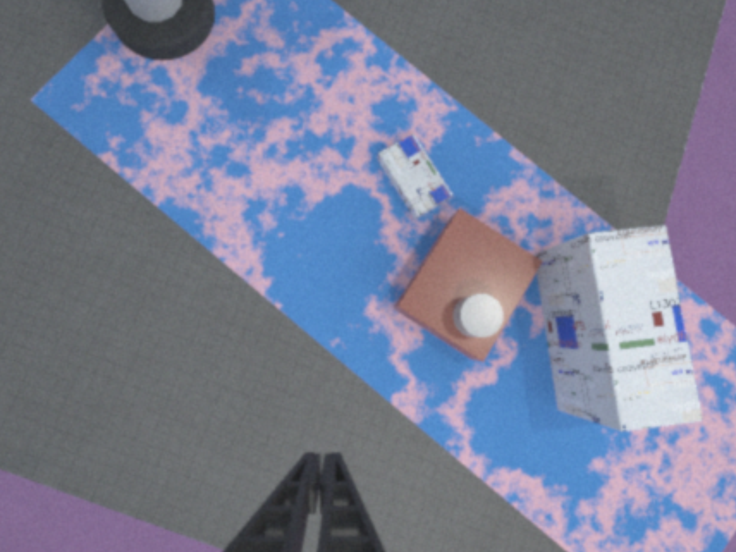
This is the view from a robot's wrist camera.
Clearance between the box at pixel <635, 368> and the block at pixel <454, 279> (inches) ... 0.3
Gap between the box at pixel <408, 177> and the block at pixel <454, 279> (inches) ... 0.5
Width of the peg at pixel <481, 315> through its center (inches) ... 1.2
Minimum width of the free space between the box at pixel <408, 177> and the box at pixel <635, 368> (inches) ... 3.4
